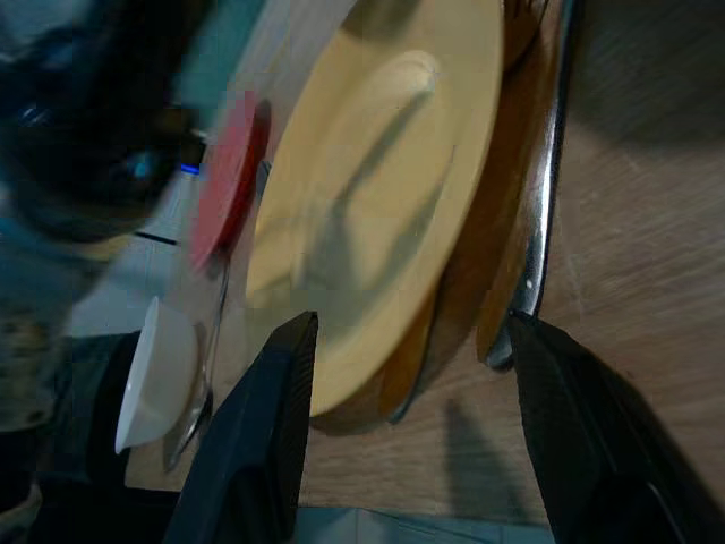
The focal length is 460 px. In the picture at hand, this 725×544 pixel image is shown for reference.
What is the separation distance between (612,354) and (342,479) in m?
0.118

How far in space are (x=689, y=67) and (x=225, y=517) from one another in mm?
123

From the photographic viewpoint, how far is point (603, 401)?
74 millimetres

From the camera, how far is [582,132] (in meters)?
0.120

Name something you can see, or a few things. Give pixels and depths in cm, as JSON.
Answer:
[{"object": "handle", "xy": [542, 215], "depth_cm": 12.4}]

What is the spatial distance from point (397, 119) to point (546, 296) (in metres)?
0.123

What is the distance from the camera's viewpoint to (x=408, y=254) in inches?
6.77

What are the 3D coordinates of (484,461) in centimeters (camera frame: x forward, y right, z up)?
(11.9, 3.2, -5.1)

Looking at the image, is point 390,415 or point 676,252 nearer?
point 676,252

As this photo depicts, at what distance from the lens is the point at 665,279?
0.093 meters

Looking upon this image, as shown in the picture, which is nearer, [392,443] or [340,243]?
[392,443]

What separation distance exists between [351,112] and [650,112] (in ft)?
0.557

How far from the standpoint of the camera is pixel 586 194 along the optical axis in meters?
0.115

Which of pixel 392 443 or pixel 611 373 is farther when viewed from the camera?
pixel 392 443

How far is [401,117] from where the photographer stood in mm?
208

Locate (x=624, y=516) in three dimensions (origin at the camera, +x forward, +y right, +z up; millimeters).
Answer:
(66, 38, -37)

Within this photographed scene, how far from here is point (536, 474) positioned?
0.087 meters

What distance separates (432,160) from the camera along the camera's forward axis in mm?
178
